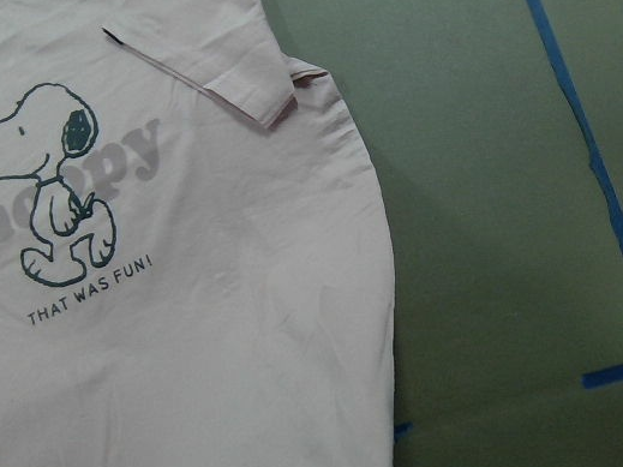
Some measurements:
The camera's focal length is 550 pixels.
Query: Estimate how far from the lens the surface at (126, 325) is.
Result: ~437 mm
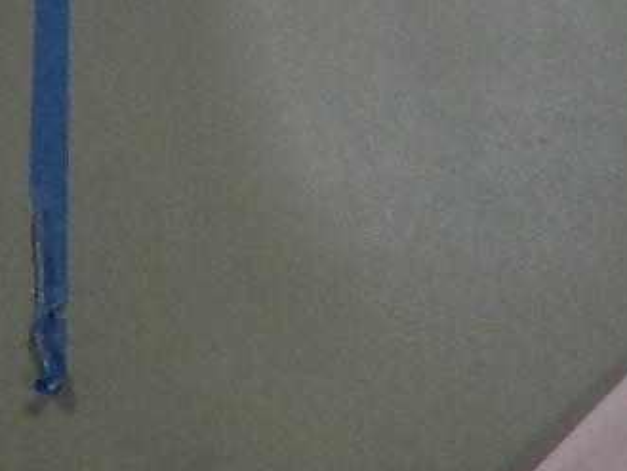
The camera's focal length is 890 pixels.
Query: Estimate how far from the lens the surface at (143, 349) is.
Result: ~211 mm
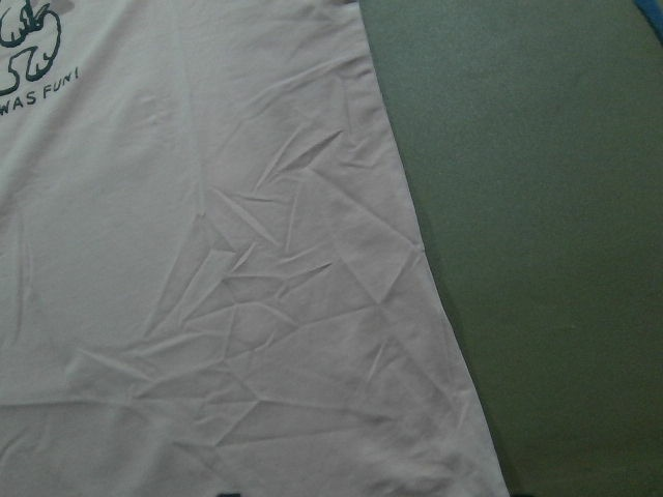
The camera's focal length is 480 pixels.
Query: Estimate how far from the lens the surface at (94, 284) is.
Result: ~281 mm
